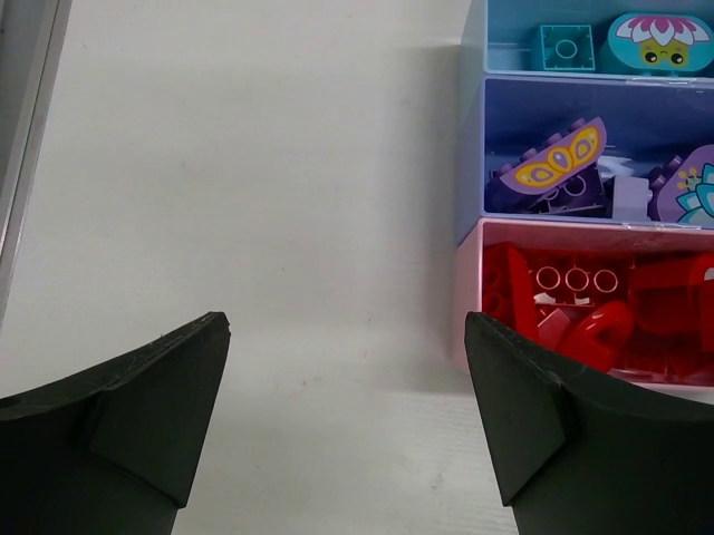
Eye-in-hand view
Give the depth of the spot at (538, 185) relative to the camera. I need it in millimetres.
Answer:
Its depth is about 218 millimetres.
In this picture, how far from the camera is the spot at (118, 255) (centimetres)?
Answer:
28.1 centimetres from the camera.
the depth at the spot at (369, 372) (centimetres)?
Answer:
It's roughly 26.3 centimetres from the lens.
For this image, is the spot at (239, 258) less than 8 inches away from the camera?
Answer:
No
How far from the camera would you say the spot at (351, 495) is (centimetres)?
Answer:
Its depth is about 25.2 centimetres.
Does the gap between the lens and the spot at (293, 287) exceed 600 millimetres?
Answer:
No
